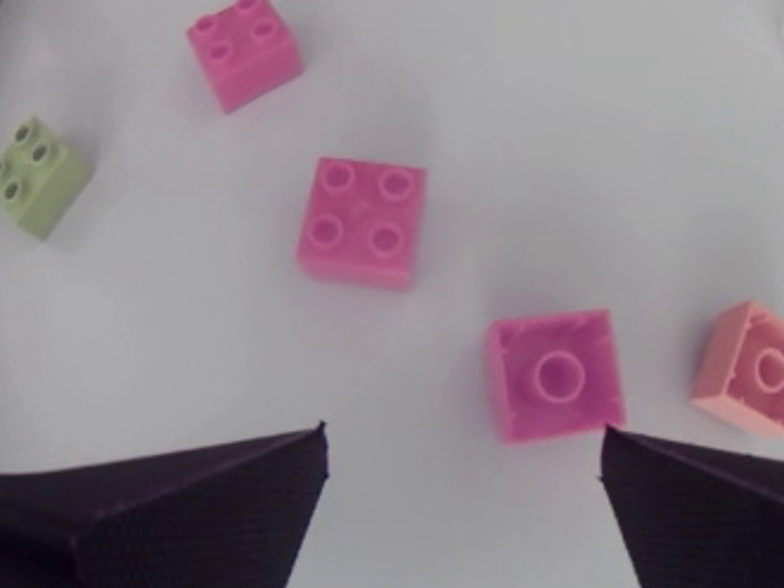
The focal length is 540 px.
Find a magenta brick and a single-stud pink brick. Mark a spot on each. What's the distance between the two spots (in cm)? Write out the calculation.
Magenta brick: at (242, 43), depth ≈ 15.1 cm
Single-stud pink brick: at (548, 354), depth ≈ 13.9 cm
Difference across the image ≈ 13.7 cm
Depth difference = 15.1 - 13.9 = 1.2 cm
Distance = √(difference across the image² + depth difference²) = √(13.7² + 1.2²) = 13.8 cm
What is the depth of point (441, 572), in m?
0.14
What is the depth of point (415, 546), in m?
0.14
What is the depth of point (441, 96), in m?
0.17
